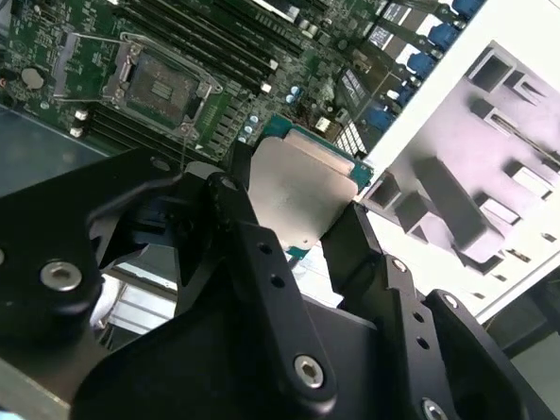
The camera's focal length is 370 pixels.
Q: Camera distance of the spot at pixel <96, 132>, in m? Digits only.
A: 0.383
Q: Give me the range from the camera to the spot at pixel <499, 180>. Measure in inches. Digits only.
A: 16.9
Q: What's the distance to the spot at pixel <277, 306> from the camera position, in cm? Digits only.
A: 7.1
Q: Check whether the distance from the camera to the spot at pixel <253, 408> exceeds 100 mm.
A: nope
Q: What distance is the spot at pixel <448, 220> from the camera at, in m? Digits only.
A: 0.346
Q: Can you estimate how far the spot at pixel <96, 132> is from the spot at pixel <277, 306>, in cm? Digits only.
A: 37.9
